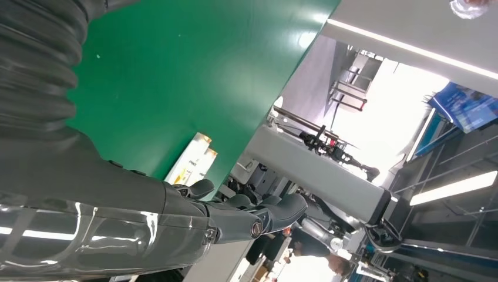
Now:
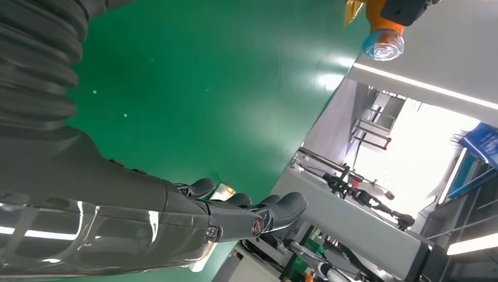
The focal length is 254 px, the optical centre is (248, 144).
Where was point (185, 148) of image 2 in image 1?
[160, 99]
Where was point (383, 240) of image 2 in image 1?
[351, 190]
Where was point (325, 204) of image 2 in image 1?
[301, 160]
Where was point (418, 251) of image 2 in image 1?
[381, 197]
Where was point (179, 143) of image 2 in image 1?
[154, 94]
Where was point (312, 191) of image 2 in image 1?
[289, 149]
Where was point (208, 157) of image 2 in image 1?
[183, 109]
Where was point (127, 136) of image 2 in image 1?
[102, 84]
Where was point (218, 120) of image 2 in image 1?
[191, 72]
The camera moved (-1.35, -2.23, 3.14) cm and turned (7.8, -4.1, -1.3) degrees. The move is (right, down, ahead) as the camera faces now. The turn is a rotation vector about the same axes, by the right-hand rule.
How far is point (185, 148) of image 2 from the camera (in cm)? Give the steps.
Match in image 1: (160, 99)
Lens distortion: small
Corrected for the turn = (160, 99) rotated by (-7.8, 4.1, 1.3) degrees = (182, 133)
Parallax in y = 133 - 148 = -15 px
Pixels from centre = 133 - 144 = -11 px
Depth = (focal length × move down - pixels from centre × move ahead) / parallax = (254 × (-2.23) - (-11) × 3.14) / (-15) = (-566.42 - (-34.54)) / (-15) = -531.88 / (-15) = 35.5 cm
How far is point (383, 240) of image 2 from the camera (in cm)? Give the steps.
Match in image 1: (351, 190)
Lens distortion: small
Corrected for the turn = (351, 190) rotated by (-7.8, 4.1, 1.3) degrees = (376, 232)
Parallax in y = 232 - 240 = -8 px, too small to triangulate
Depth by eye ≈ 101.0 cm
